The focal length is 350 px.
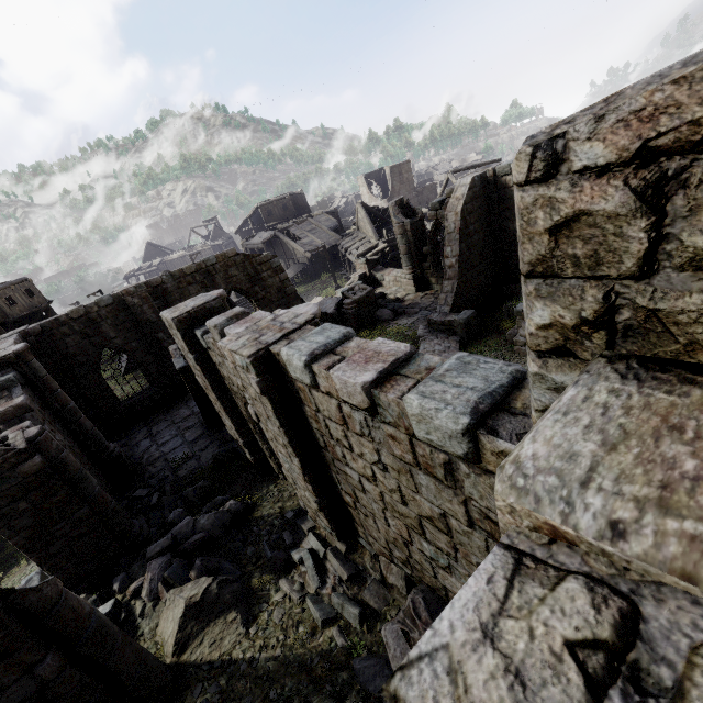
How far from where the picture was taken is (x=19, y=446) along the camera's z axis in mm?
7320

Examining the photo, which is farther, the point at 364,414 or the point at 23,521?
the point at 23,521

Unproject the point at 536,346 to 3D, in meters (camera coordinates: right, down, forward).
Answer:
(0.76, -0.02, 1.45)

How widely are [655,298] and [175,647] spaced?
28.0 feet

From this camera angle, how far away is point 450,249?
617 inches

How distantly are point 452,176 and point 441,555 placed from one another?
118 feet

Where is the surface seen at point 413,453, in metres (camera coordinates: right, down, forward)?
(0.62, 1.01, 3.49)

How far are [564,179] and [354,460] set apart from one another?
436 centimetres

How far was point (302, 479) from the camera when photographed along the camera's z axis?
6.38 m

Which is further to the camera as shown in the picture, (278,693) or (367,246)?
(367,246)

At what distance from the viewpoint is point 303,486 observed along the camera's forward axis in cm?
662

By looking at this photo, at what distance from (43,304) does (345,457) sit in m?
46.3

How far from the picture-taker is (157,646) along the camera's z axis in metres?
6.70

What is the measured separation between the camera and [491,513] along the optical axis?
9.84 ft

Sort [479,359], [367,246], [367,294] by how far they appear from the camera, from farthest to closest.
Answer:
[367,246] > [367,294] > [479,359]

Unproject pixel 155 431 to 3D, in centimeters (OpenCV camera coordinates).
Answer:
(-915, 372, 1641)

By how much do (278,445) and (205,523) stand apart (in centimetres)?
408

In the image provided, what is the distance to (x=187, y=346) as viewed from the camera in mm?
8891

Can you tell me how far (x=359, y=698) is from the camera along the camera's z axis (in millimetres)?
4879

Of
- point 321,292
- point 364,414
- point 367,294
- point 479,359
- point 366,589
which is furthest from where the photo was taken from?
point 321,292

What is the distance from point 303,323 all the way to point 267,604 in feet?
18.0

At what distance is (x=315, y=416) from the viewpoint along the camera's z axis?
5.15 m

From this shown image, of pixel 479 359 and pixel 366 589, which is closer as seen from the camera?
pixel 479 359
